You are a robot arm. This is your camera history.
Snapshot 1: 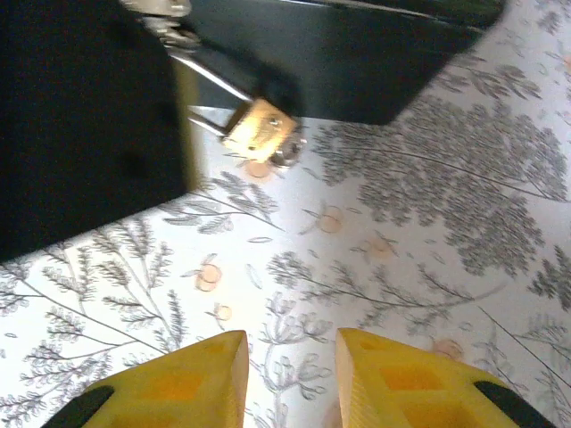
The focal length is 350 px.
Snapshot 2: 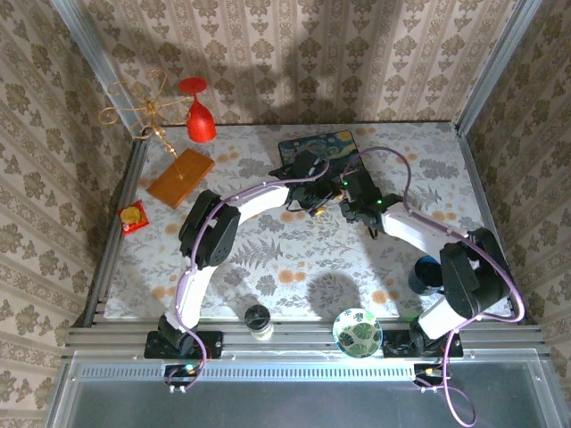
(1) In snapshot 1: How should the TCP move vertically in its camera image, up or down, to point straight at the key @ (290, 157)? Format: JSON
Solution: {"result": "up"}
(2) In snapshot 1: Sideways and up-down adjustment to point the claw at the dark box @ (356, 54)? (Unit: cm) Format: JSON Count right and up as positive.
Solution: {"right_cm": 3, "up_cm": 7}
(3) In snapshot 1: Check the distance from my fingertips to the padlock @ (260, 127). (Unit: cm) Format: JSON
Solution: {"result_cm": 11}
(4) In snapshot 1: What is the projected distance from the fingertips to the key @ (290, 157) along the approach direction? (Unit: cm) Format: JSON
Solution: {"result_cm": 12}
